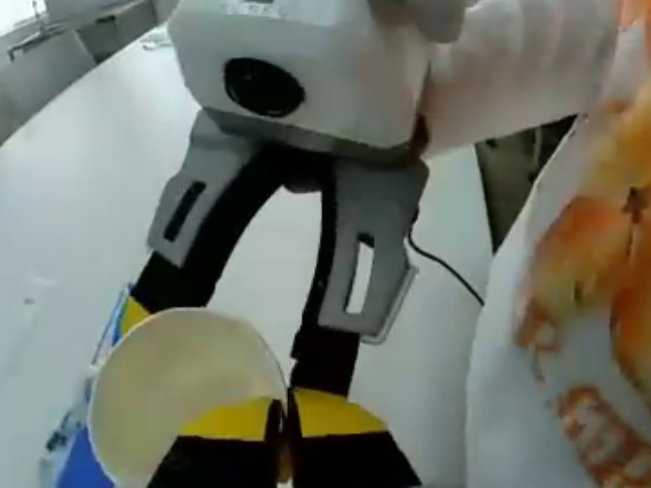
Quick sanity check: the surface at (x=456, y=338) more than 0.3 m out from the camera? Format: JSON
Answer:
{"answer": true}
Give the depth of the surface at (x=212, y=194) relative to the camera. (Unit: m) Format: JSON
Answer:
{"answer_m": 0.141}
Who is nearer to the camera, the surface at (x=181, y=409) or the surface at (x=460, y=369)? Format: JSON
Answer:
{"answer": "surface at (x=181, y=409)"}
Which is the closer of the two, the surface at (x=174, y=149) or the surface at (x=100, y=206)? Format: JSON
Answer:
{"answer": "surface at (x=100, y=206)"}
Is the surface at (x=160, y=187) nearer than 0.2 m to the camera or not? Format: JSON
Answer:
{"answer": false}
